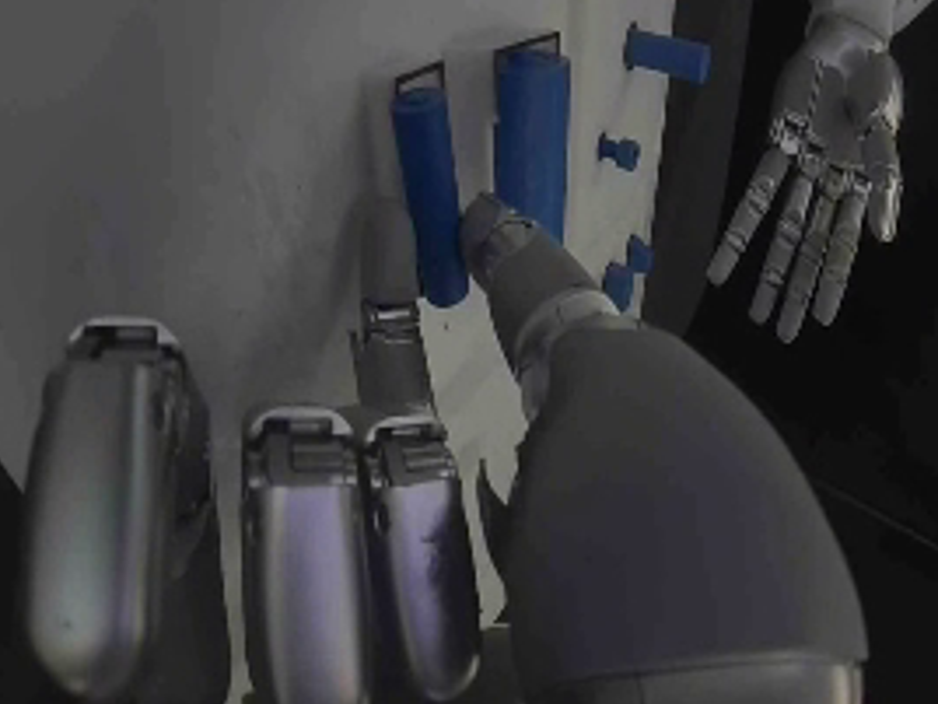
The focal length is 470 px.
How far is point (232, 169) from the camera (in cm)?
10.7
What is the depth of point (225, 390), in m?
0.12
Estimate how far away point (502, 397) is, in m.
0.24
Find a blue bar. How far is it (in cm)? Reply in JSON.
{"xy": [684, 61], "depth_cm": 21.3}
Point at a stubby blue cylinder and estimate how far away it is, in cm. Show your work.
Location: (530, 141)
Edge pixels: (498, 143), (568, 146)
Span in the image = √((568 - 498)² + (146 - 143)²) = 70 px
True span ≈ 2.4 cm
Distance from the camera = focal length · true span / span in the image = 470 · 2.4 / 70 = 16.1 cm
